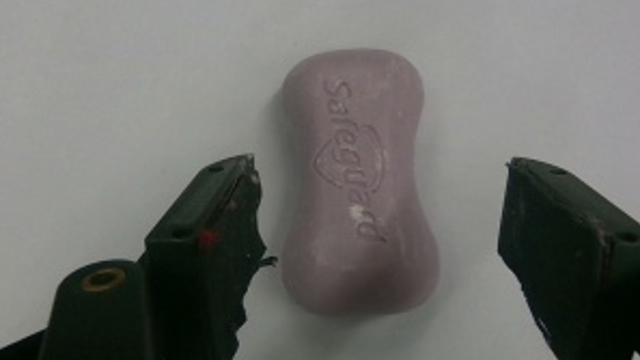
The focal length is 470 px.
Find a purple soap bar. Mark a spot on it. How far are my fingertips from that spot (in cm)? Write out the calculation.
Where the fingertips would meet: pixel (378, 208), depth ≈ 11.4 cm
Purple soap bar: pixel (358, 255), depth ≈ 14.1 cm
Forward = object depth - fingertip depth = 14.1 - 11.4 = 2.7 cm
Right of the fingertips ≈ -0.3 cm
Down from the fingertips ≈ 1.6 cm
Distance = sqrt(forward^2 + right^2 + down^2) = sqrt(2.7^2 + (-0.3)^2 + 1.6^2) = 3.2 cm
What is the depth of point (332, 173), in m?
0.150
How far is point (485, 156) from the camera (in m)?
0.179
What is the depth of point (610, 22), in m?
0.192
